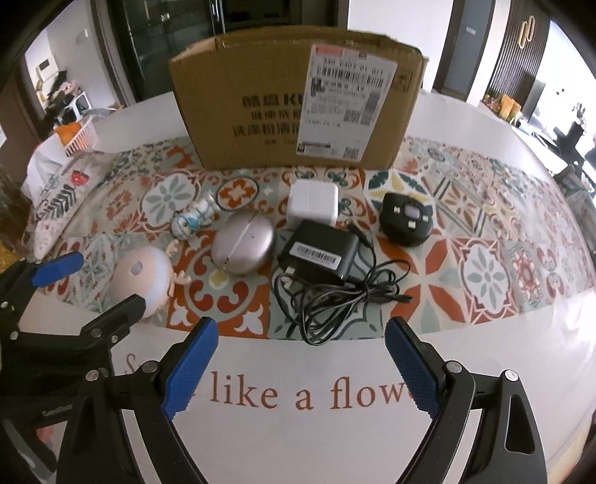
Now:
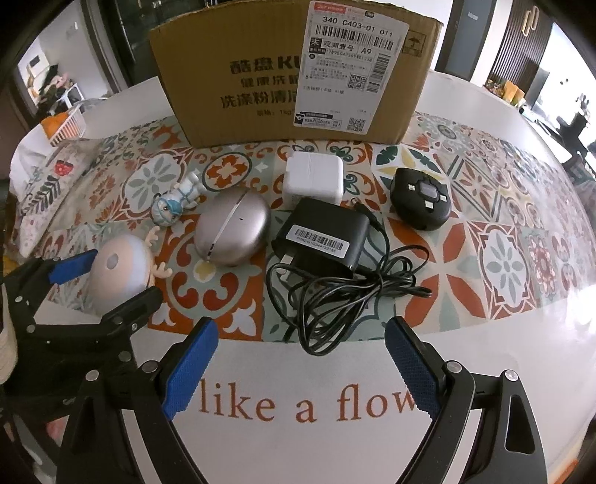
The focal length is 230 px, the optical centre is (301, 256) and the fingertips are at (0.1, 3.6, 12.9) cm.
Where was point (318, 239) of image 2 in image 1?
[316, 254]
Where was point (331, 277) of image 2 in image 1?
[325, 284]
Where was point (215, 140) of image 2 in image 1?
[226, 164]
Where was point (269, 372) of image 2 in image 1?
[273, 365]
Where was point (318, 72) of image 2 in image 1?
[318, 107]
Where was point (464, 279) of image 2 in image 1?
[445, 288]
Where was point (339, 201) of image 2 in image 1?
[334, 222]
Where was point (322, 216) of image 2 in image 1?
[319, 235]
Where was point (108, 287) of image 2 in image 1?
[132, 291]
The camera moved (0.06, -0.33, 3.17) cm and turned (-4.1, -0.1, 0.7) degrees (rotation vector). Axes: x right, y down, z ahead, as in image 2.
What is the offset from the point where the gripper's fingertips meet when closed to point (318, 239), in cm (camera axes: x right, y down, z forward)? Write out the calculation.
In image 1: (316, 254)
Lens distortion: small
Without the rotation = (316, 254) rotated by (4.1, 0.1, -0.7) degrees = (316, 237)
Disparity in x = 316 − 318 = -2 px, too small to triangulate
Depth by eye ≈ 13.7 cm
Right of the camera = (x − centre x) × depth / focal length = (318 − 301) × 13.7 / 230 = 1.0 cm
Down from the camera = (y − centre y) × depth / focal length = (239 − 256) × 13.7 / 230 = -1.0 cm
From the fingertips = (right, down, depth) − fingertips = (1.0, -1.0, 13.7) − (0.1, 3.6, 12.9) = (0.9, -4.6, 0.8) cm
Between the fingers? no
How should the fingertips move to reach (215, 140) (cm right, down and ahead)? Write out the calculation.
In image 1: (226, 164)
Lens distortion: too large to triangulate
Depth by eye ≈ 20.8 cm
Right of the camera ≈ -9.0 cm
Down from the camera ≈ -12.2 cm
From the fingertips = (right, down, depth) − fingertips = (-9.0, -12.2, 20.8) − (0.1, 3.6, 12.9) = (-9.1, -15.8, 7.9) cm
Between the fingers? no
